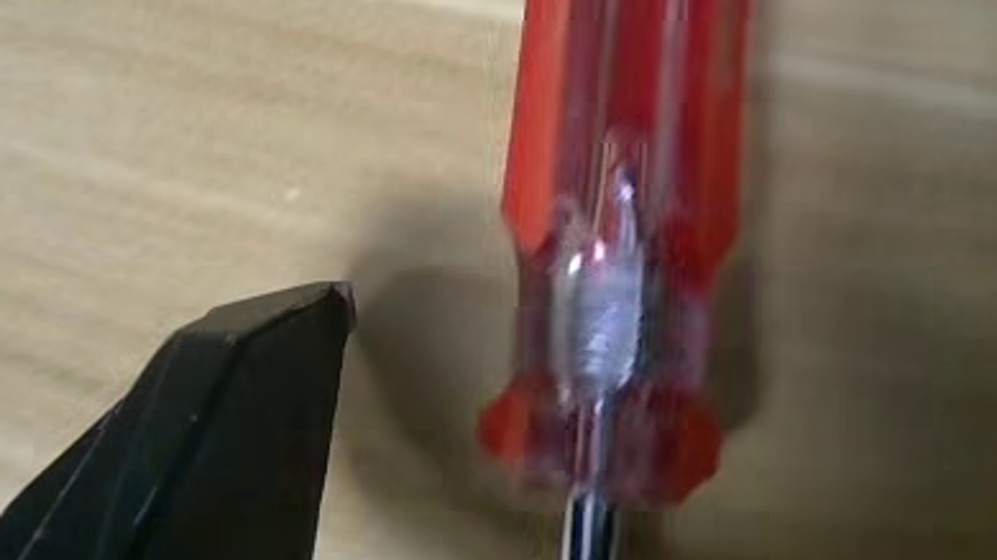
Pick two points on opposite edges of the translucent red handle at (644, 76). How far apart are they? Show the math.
True size ≈ 2.3 cm
Edges: (523, 66), (745, 86)
Apparent size = √((745 - 523)² + (86 - 66)²) = 223 px
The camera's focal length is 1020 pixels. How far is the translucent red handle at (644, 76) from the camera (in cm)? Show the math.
Distance = focal length × true size / apparent size = 1020 × 2.3 / 223 = 10.5 cm
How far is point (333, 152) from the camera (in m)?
0.120
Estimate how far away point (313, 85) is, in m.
0.122
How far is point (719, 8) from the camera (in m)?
0.103
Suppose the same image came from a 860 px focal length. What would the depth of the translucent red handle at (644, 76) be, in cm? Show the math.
Distance = focal length × true size / apparent size = 860 × 2.3 / 223 = 8.9 cm
